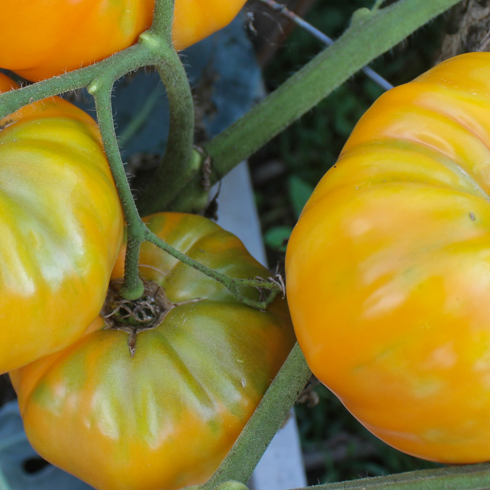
**Question:** I want the one farther from the camera, point (x=357, y=38) or the ribbed tomato at (x=164, y=375).
**Answer:** point (x=357, y=38)

**Question:** Estimate the real-world distance between the dried tomato calyx at (x=136, y=310) and the ribbed tomato at (x=164, y=375). No need to be exact.
**Answer:** 3 centimetres

**Question:** Which of the dried tomato calyx at (x=136, y=310) and point (x=155, y=199) is at the greater distance from the camera?
**Answer:** point (x=155, y=199)

**Question:** Which is closer: point (x=152, y=408), point (x=126, y=103)?
**Answer:** point (x=152, y=408)

**Question:** how far away is point (x=357, y=38) from point (x=152, y=408)
No need to be exact.
**Answer:** 17 centimetres

